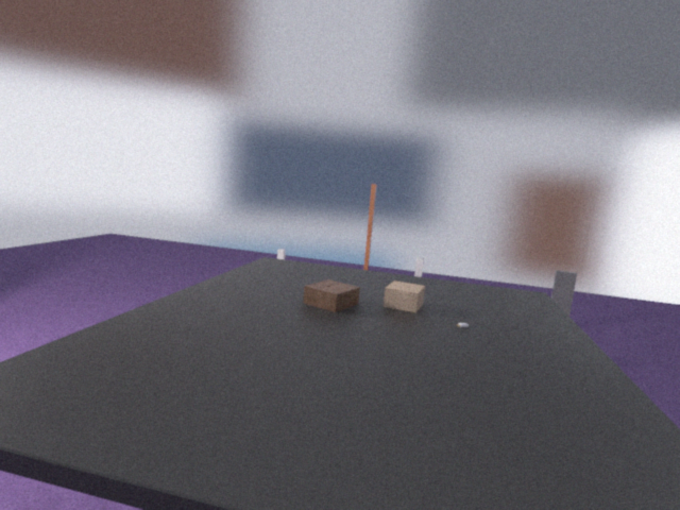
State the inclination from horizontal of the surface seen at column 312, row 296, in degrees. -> 90
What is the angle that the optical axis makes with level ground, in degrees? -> 10
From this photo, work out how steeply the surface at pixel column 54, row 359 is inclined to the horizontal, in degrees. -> 0
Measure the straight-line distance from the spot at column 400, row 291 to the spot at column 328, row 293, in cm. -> 18.7
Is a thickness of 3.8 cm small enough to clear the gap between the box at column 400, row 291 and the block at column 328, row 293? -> yep
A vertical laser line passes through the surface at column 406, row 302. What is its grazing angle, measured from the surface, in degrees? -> 0
